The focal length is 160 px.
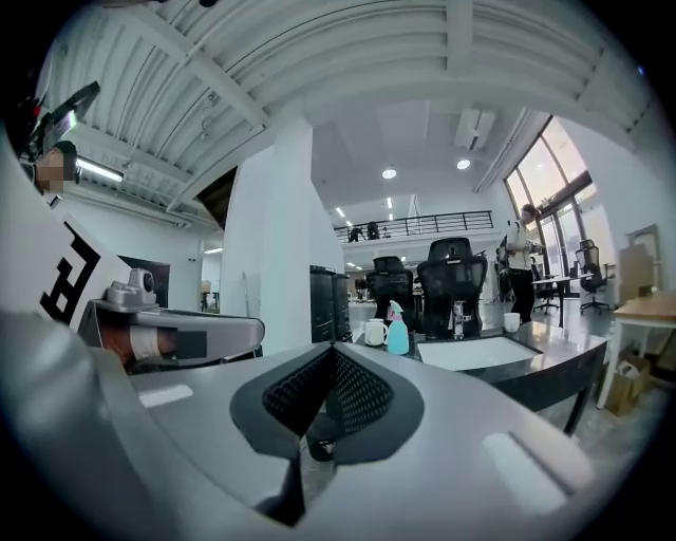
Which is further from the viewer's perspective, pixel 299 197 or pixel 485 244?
pixel 485 244

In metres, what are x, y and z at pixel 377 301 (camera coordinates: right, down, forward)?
(0.435, 0.376, 1.697)

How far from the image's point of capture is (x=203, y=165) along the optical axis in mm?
1548

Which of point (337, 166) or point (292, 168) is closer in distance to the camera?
point (292, 168)

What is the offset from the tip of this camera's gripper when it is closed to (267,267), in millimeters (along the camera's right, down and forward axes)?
(-405, -50, 789)

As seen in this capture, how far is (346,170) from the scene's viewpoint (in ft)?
17.92

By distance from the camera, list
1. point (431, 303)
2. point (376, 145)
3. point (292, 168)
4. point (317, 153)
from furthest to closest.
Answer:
point (317, 153), point (376, 145), point (431, 303), point (292, 168)

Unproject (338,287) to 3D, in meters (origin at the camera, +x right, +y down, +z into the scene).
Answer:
(0.009, 0.274, 2.106)

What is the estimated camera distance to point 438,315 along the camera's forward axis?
3.682 ft

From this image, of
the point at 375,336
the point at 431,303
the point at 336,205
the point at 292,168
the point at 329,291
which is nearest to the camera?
the point at 375,336

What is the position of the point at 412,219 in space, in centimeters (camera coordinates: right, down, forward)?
(301.5, -194.4, 596.7)

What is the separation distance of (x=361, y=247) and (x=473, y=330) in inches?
210.03

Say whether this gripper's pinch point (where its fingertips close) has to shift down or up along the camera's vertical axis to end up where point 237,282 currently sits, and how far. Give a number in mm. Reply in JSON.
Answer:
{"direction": "down", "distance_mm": 102}

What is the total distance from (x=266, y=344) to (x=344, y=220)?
7.62 m

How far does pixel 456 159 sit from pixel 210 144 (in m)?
6.50

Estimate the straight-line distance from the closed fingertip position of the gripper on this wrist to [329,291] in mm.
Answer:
1508

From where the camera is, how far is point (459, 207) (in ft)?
17.23

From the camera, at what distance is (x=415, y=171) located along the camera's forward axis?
494.7cm

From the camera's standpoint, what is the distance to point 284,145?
102.3 centimetres

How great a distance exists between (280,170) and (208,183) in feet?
5.83

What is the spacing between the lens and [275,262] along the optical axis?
2.897 feet

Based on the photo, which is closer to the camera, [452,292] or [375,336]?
[375,336]

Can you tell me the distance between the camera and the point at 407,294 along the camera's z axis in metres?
1.47

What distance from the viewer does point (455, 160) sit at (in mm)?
4055

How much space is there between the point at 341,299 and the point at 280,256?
1.40 m

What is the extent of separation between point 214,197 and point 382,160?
16.665 feet

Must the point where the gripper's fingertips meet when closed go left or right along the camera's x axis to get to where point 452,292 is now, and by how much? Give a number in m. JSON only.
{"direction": "right", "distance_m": 0.867}
